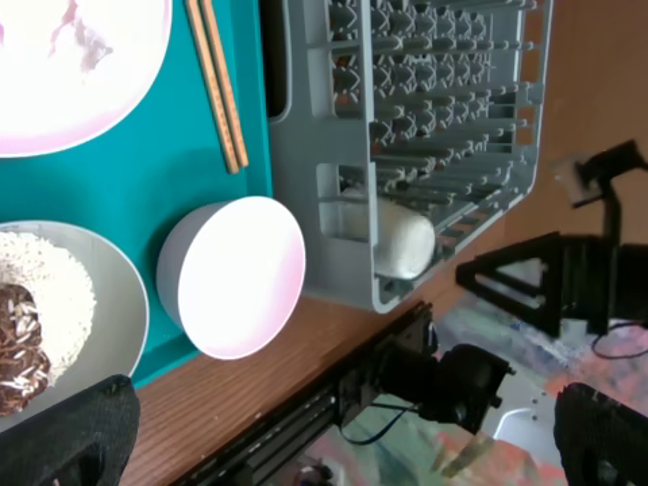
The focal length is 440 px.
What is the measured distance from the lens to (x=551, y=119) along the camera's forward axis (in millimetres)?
844

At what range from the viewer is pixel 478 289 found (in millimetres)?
307

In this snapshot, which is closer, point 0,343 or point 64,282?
point 0,343

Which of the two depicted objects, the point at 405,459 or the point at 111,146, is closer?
the point at 111,146

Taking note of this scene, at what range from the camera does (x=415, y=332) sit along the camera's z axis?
621 mm

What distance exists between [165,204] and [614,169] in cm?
31.0

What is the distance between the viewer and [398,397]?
0.516 m

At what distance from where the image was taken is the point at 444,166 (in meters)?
0.615

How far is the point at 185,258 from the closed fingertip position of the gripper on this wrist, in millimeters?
205

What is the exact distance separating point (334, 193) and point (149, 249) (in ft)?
0.471

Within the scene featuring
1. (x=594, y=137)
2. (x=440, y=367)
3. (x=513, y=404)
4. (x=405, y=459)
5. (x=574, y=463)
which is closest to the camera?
(x=574, y=463)

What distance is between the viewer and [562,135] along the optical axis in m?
0.839

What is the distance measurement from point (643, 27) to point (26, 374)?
3.187 ft

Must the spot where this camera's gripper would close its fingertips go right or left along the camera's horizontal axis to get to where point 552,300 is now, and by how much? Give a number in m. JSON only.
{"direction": "right", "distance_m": 0.143}

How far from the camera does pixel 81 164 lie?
0.869ft

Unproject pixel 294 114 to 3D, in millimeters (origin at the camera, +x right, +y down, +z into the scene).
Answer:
(-22, -101, 346)

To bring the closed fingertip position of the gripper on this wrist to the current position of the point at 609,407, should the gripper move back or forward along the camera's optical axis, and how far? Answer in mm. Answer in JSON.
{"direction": "back", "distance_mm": 19}

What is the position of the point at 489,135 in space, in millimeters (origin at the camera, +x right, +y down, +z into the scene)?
(264, -171, 686)

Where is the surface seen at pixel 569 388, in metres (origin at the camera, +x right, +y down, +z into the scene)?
(0.052, 0.031, 0.089)

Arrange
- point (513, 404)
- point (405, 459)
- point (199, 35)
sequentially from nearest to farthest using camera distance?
point (199, 35)
point (513, 404)
point (405, 459)

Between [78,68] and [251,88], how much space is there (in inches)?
4.85

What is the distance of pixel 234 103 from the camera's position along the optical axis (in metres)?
0.335

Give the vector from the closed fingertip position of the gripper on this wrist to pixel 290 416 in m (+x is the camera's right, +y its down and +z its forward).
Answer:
(-0.037, 0.140, 0.346)

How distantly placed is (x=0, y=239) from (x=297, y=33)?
0.228 m

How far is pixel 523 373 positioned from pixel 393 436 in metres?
0.523

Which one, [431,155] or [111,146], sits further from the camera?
[431,155]

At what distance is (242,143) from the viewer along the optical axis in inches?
13.64
